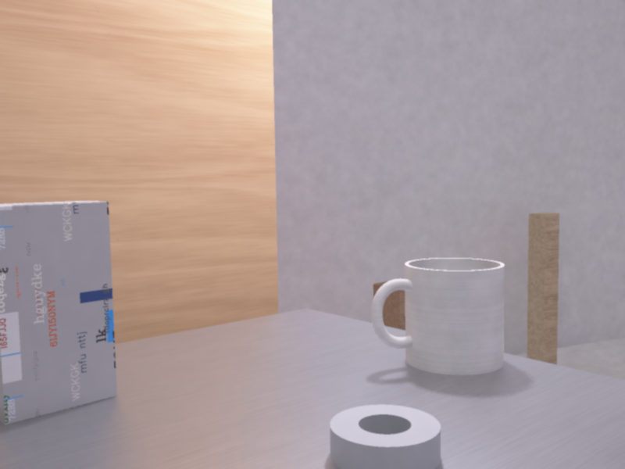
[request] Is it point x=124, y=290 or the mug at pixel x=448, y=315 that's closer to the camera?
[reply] the mug at pixel x=448, y=315
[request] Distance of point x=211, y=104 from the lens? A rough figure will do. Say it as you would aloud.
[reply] eight hundred twelve millimetres
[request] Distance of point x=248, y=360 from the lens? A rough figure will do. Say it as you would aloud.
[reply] five hundred ninety-six millimetres
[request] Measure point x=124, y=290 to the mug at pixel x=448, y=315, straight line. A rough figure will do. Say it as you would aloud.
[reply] three hundred ninety-six millimetres
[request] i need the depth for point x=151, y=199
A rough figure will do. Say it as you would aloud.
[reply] seven hundred sixty-six millimetres
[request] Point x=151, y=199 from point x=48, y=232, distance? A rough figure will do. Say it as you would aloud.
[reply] three hundred nine millimetres
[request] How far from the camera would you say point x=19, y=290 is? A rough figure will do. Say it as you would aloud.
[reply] four hundred forty-eight millimetres
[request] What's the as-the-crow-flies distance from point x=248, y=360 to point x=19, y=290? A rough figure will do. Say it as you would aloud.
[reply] two hundred twenty-two millimetres
